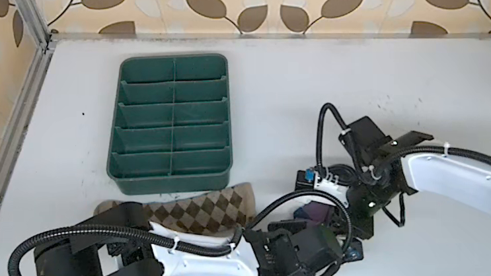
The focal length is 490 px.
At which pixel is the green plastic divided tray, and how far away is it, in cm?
(170, 131), 97.2 cm
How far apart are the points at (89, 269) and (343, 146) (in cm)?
46.0
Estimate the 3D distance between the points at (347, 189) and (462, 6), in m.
0.639
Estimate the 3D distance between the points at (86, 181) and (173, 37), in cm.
43.7
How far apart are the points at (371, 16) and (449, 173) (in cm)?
68.3
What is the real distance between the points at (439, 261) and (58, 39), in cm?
100.5
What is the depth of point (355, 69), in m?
1.204
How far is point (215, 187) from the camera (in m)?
0.954
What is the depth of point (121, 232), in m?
0.481
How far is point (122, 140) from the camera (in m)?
0.978
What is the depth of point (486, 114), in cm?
107.1
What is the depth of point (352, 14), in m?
1.213
